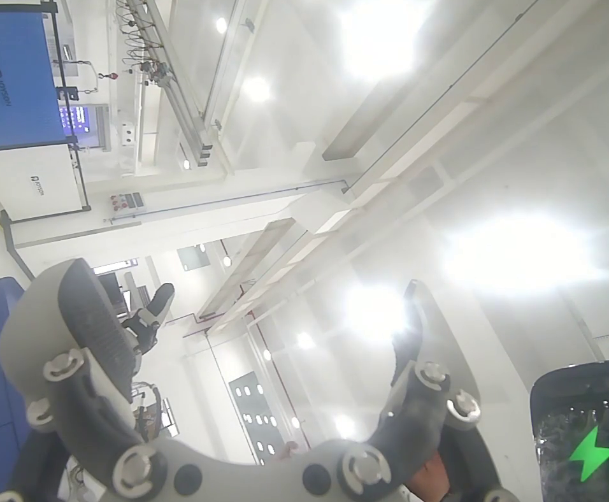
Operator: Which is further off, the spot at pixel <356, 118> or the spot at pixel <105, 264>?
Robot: The spot at pixel <356, 118>
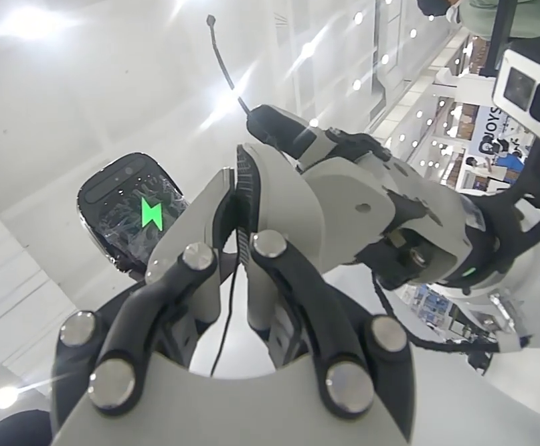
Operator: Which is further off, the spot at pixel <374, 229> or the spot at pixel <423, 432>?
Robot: The spot at pixel <423, 432>
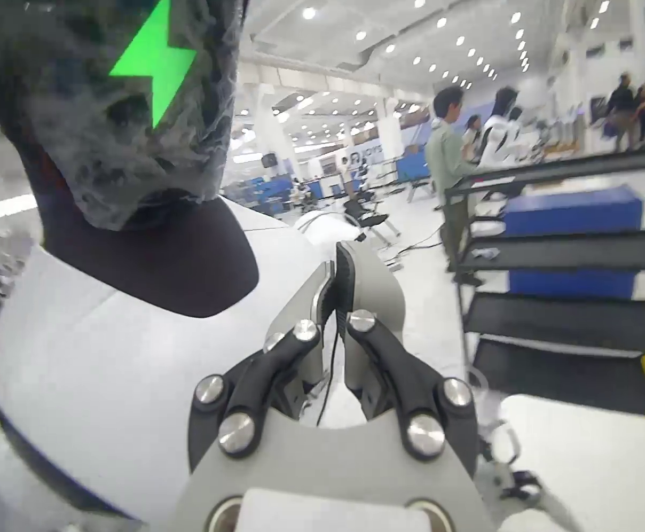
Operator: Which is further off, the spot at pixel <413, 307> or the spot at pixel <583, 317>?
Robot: The spot at pixel <413, 307>
